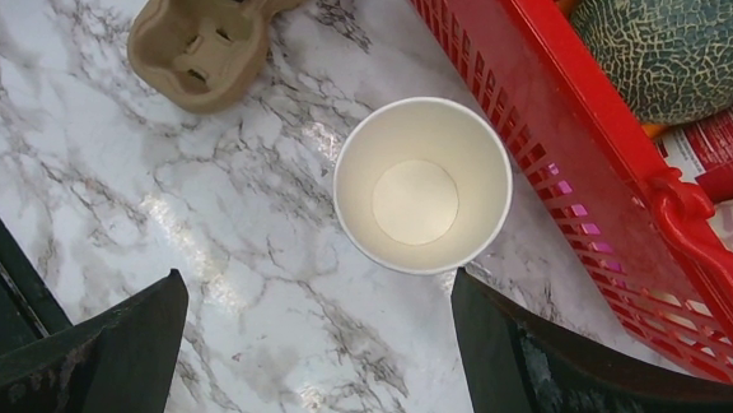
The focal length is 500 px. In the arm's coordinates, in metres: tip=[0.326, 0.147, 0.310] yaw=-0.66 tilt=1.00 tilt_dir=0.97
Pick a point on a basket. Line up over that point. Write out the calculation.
Basket: pixel (633, 222)
Spot straight below the gripper: (366, 285)
Error right in the image ~ 0.148 m
Error up in the image ~ 0.030 m
Image right, in the arm's axes = (cos(yaw), sin(yaw)) = (cos(-0.66), sin(-0.66)) = (0.790, -0.613)
Image up, in the arm's axes = (-sin(yaw), cos(yaw)) = (0.613, 0.790)
Move = error right * image right + error up * image up = 0.148 * (0.790, -0.613) + 0.030 * (0.613, 0.790) = (0.135, -0.067) m
Target = tip + move = (0.326, 0.147) + (0.135, -0.067) = (0.461, 0.080) m
Distance to move = sqrt(0.135**2 + (-0.067)**2) = 0.151 m
Lined up to begin with (within 0.02 m)? 0.151 >= 0.02, so no
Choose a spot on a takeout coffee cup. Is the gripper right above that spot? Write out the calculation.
Takeout coffee cup: pixel (424, 175)
Spot straight below the gripper: (366, 285)
Error right in the image ~ 0.047 m
Error up in the image ~ 0.075 m
Image right, in the arm's axes = (cos(yaw), sin(yaw)) = (cos(-0.66), sin(-0.66)) = (0.790, -0.613)
Image up, in the arm's axes = (-sin(yaw), cos(yaw)) = (0.613, 0.790)
Move = error right * image right + error up * image up = 0.047 * (0.790, -0.613) + 0.075 * (0.613, 0.790) = (0.083, 0.030) m
Target = tip + move = (0.326, 0.147) + (0.083, 0.030) = (0.409, 0.177) m
Distance to move = sqrt(0.083**2 + 0.030**2) = 0.088 m
Lined up (within 0.02 m)? 0.088 >= 0.02, so no
